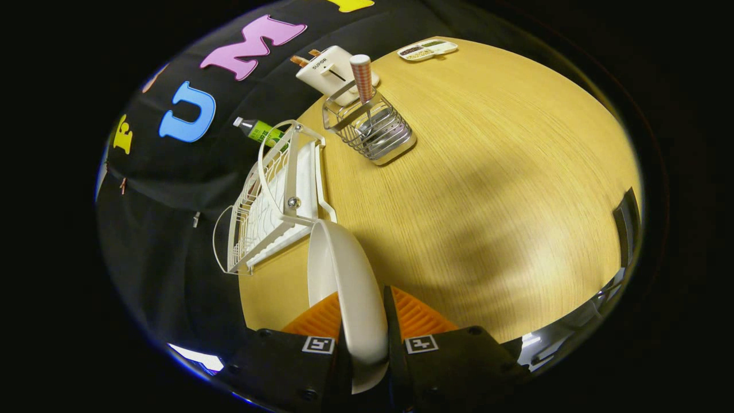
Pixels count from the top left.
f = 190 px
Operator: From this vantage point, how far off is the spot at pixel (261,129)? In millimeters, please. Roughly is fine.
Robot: Approx. 406mm
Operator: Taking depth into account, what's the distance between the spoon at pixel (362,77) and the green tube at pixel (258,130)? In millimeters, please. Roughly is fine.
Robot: Approx. 446mm
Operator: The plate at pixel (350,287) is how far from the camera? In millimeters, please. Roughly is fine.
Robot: Approx. 96mm
